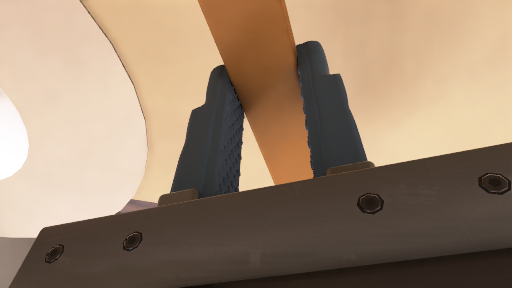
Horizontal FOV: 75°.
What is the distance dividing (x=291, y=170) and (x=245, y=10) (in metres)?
0.09

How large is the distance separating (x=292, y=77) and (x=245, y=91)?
0.02 metres

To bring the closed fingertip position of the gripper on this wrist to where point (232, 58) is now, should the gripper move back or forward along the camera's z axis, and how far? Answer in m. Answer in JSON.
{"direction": "back", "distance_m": 0.022}

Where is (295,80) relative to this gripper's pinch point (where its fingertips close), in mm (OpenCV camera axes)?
(10, 7, -16)

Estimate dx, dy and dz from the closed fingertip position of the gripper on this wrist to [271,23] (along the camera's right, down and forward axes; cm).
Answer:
(0.0, -1.1, -3.2)

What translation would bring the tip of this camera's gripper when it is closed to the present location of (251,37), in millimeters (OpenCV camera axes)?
(-8, -7, -28)

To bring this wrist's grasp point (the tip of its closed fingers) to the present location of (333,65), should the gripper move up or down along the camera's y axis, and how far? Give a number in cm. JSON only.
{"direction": "up", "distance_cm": 3.1}

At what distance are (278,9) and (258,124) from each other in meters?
0.05

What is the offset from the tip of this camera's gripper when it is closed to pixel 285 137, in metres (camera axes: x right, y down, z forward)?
(0.008, 0.029, 0.006)

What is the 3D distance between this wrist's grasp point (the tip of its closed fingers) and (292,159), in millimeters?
45

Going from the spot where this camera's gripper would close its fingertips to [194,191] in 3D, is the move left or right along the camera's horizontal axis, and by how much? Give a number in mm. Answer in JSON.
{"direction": "left", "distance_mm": 23}

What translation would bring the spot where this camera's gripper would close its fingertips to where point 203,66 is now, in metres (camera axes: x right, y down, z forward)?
(-0.049, -0.030, 0.119)

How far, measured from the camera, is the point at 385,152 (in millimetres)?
332

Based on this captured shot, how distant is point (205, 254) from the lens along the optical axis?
6.5 centimetres

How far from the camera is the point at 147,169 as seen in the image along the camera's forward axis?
0.36 m

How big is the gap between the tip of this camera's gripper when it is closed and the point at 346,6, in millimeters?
121

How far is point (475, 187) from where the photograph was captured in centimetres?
5.8

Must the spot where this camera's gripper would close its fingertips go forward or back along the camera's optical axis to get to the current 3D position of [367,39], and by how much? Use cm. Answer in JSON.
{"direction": "forward", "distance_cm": 10.0}

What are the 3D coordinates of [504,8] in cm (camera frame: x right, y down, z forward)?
(17.5, -9.5, 23.4)

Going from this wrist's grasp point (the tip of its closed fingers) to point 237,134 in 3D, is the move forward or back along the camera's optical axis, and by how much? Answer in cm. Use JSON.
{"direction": "back", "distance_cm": 2.1}
